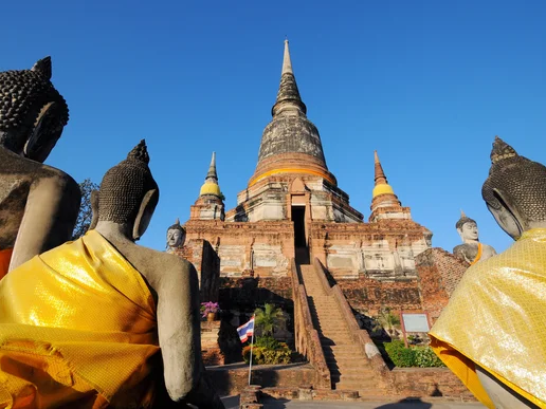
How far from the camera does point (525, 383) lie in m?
1.75

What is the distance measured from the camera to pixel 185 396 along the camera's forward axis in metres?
1.77

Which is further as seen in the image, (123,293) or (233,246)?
(233,246)

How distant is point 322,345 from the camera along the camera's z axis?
1071 cm

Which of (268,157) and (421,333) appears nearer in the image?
(421,333)

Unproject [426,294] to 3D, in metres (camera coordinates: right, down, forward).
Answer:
(5.99, 3.50, 14.67)

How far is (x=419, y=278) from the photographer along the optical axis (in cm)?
1527

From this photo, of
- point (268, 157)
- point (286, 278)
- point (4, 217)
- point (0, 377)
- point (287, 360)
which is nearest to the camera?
point (0, 377)

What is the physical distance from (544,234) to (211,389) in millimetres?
2008

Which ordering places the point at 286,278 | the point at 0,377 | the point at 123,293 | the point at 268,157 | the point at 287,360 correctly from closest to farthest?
the point at 0,377, the point at 123,293, the point at 287,360, the point at 286,278, the point at 268,157

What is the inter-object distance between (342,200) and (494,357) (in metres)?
23.7

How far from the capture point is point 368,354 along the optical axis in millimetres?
9856

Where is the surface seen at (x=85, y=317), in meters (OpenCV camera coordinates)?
(-0.87, 0.53, 1.72)

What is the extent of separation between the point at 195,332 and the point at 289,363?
10.2 meters

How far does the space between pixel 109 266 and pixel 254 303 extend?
13747 millimetres

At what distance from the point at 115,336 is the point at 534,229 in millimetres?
2327

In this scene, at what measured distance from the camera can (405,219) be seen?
976 inches

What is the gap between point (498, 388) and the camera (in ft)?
6.17

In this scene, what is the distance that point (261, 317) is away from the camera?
12.9 m

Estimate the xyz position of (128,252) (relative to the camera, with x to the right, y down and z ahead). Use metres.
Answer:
(-0.80, 0.26, 2.05)

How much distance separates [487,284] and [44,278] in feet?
7.47

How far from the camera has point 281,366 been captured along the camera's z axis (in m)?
10.2
